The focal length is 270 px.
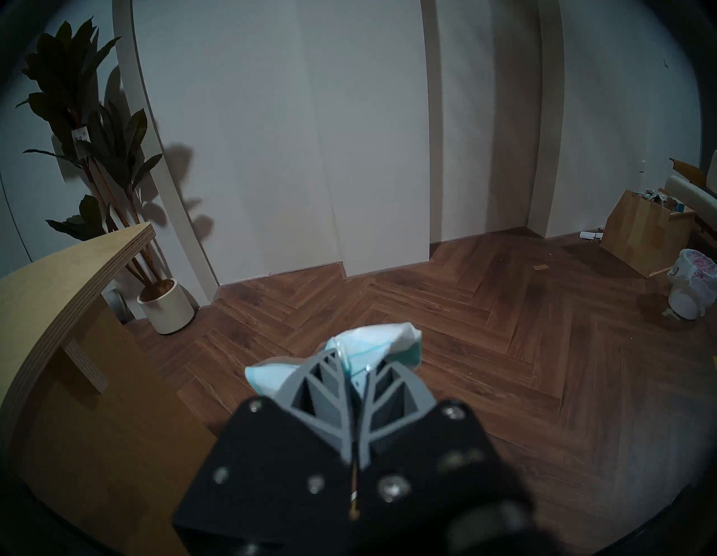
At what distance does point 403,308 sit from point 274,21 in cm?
142.8

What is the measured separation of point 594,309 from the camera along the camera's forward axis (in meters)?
1.059

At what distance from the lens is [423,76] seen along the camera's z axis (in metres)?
1.076

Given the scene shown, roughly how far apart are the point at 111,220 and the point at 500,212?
211.5cm

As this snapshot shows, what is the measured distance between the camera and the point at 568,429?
0.694m

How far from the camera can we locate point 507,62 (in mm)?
1227

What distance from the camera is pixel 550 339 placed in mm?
978

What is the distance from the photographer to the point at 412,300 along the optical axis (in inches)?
50.79

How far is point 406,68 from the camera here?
1053 millimetres

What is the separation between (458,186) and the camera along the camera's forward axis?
1.565 metres

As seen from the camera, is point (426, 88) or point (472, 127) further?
point (472, 127)

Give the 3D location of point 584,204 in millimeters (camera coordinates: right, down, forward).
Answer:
(1460, -467, 1523)

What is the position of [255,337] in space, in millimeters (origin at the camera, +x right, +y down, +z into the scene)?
(-454, 269, 1225)

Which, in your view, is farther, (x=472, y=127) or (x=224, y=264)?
(x=224, y=264)

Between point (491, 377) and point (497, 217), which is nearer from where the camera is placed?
point (491, 377)

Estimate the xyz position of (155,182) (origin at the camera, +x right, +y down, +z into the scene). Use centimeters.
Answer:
(-92.1, -44.5, 114.4)

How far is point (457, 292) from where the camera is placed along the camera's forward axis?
129.5 centimetres

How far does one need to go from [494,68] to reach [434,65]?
34.4 cm

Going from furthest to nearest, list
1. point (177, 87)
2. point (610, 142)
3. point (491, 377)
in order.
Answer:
point (610, 142) → point (177, 87) → point (491, 377)

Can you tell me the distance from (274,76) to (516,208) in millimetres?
1602

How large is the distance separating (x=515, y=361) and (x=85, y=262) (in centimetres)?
115.6

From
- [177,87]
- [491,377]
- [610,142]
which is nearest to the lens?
[491,377]

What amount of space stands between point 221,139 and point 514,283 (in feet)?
5.265
